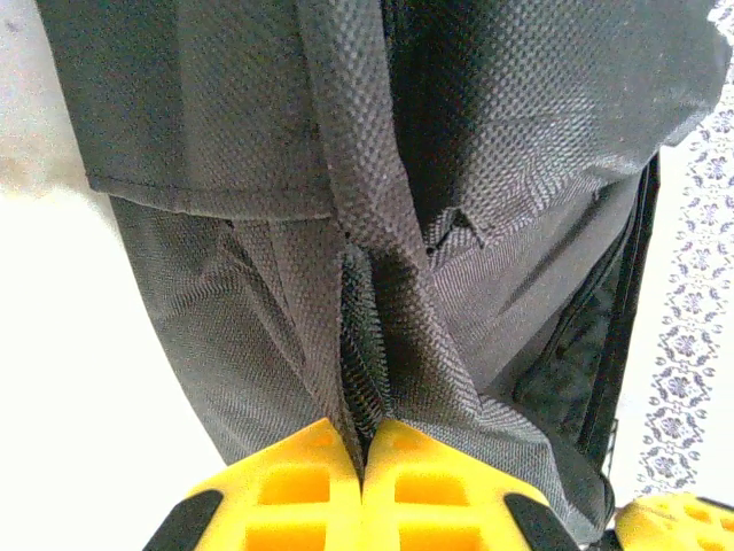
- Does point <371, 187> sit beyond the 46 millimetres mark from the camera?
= yes
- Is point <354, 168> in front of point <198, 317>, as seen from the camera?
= yes
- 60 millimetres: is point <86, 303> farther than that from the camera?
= yes
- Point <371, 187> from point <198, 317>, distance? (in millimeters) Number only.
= 97
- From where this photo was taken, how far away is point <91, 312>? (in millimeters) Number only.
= 147
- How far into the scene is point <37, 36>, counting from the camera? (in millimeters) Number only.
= 127
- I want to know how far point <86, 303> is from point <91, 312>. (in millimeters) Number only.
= 3
